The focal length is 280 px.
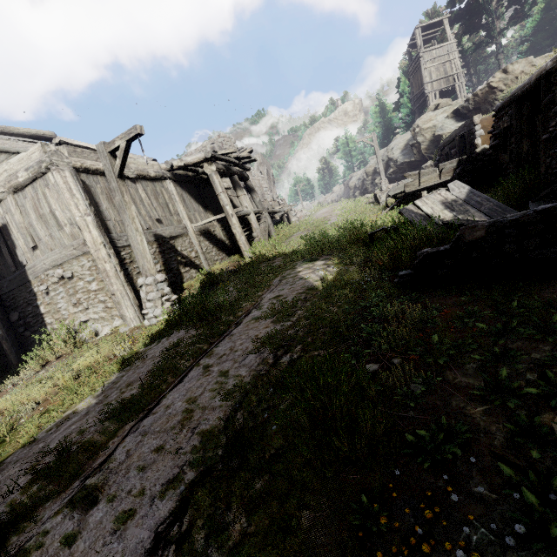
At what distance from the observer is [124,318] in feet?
26.2

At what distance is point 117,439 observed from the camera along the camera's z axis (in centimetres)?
310

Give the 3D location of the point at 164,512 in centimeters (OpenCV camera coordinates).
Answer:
(-81, 167, 199)

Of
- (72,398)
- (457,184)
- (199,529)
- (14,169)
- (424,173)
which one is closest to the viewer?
(199,529)

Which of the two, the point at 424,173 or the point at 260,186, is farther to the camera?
the point at 260,186

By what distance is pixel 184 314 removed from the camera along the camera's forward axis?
20.6ft

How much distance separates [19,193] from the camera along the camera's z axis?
829 centimetres

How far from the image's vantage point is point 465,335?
9.85ft

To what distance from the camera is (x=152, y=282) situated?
24.2ft

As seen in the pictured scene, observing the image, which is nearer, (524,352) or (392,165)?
(524,352)

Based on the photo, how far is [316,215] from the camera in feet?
72.2

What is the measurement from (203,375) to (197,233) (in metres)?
10.4

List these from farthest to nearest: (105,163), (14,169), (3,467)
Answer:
(14,169), (105,163), (3,467)

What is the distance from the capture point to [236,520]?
6.07 ft

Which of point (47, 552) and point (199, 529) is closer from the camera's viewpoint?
point (199, 529)

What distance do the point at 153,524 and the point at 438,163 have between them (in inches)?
817

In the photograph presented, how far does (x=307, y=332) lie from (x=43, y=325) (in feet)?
31.4

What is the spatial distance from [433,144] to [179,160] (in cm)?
1956

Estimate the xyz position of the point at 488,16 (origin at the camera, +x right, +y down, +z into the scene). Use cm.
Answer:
(2062, -2575, 2733)

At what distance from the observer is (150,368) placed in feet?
15.0

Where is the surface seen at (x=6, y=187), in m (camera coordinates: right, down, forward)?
(-7.99, -2.67, 8.18)

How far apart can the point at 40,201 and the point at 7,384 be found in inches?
196

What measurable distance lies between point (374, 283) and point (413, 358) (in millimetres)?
2292
